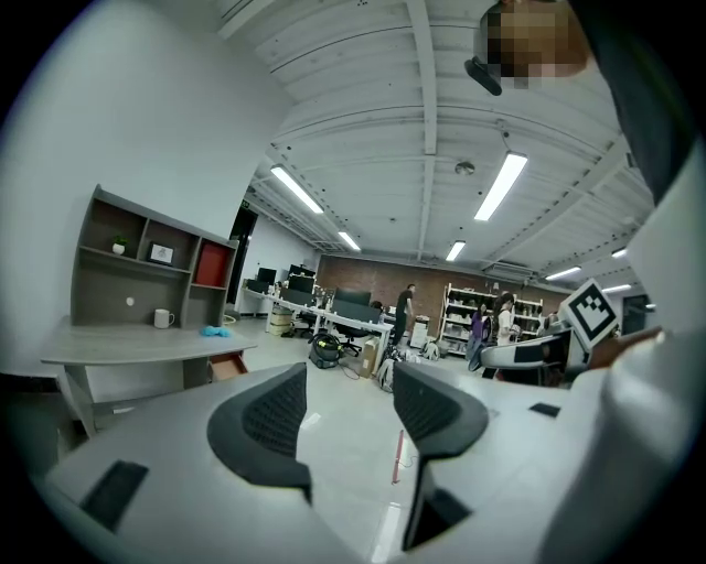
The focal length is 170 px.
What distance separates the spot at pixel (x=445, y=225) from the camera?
3.12 m

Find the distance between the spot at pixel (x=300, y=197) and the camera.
2.42 m

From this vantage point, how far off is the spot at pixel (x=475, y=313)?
3.51 m

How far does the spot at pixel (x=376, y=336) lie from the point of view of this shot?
3.17 m

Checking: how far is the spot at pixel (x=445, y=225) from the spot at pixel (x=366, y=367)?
3.11 m

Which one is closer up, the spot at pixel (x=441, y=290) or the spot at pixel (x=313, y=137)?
The spot at pixel (x=313, y=137)

